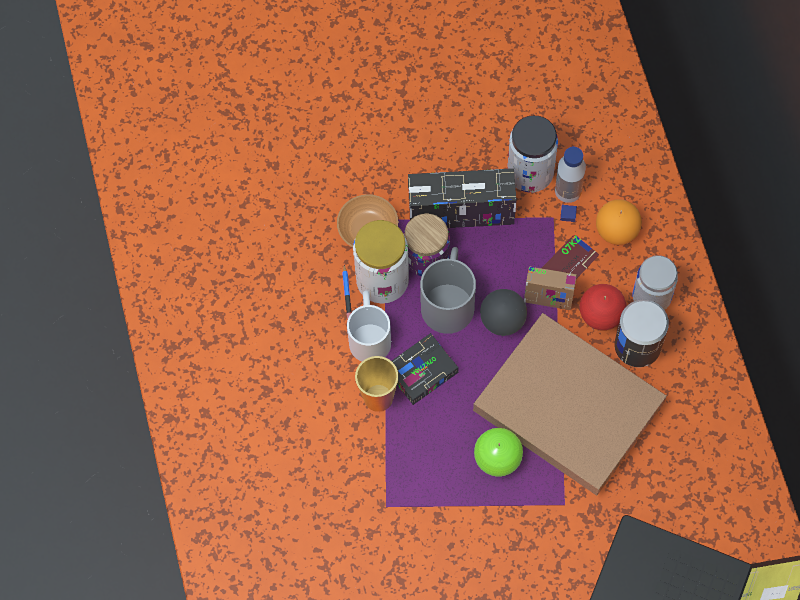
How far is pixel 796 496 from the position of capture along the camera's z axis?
353.3 cm

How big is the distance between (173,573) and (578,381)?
1.007m

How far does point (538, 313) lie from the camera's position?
10.004 feet

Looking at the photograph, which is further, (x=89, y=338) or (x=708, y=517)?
(x=89, y=338)

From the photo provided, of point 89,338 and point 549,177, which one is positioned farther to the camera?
point 89,338

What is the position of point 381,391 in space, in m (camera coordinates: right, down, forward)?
(-0.029, 0.143, 3.001)

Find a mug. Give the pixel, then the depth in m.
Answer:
(369, 331), 3.038 m

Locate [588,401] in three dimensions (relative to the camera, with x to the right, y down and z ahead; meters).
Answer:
(0.290, 0.156, 2.956)

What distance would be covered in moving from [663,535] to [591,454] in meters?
0.163

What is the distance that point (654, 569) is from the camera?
2883 millimetres

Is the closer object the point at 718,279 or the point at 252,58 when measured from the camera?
the point at 252,58

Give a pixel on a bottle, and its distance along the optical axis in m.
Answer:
[570, 175], 3.032 m

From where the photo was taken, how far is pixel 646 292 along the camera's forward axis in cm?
297.4

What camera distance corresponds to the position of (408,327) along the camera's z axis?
304.4 cm

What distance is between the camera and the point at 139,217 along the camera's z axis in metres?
3.125

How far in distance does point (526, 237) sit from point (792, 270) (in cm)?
46.6

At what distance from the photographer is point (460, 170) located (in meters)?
3.147

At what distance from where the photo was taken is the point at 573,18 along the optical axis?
324.8cm

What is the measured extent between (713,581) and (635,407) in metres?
0.288
